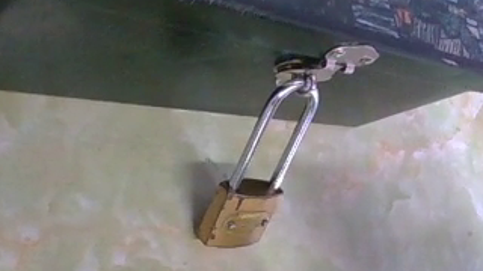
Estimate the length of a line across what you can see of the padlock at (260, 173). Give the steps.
Real span ~ 7.5 cm
Endpoints: (221, 247), (312, 77)
Span in pixels = sqrt((312 - 221)**2 + (247 - 77)**2) = 193 px
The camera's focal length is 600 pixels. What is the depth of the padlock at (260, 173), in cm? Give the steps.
Depth = focal length * real span / span in pixels = 600 * 7.5 / 193 = 23.3 cm
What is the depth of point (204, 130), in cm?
25.3
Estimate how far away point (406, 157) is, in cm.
35.3
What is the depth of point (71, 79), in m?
0.195
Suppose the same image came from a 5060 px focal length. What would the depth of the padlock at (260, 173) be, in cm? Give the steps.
Depth = focal length * real span / span in pixels = 5060 * 7.5 / 193 = 196.6 cm
